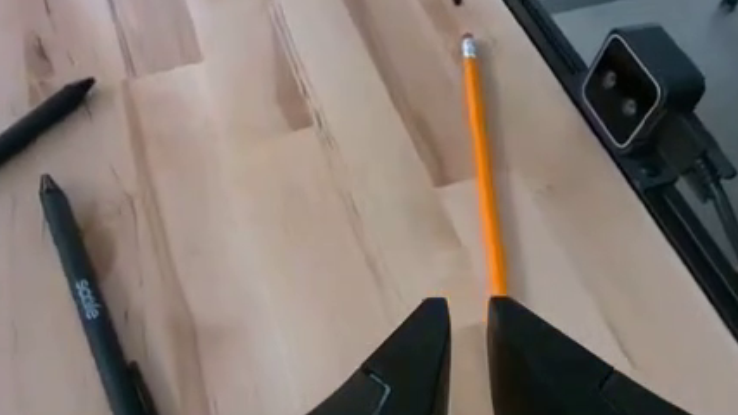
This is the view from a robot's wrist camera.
Query: Compared with panning left, does panning the camera right carry less or more chance of the black pen near (x=121, y=379) blocking the middle of the view?
Result: less
Query: Should a hand pushing the black pen near (x=121, y=379) toward the gripper rest on its right side, camera's view?
Result: no
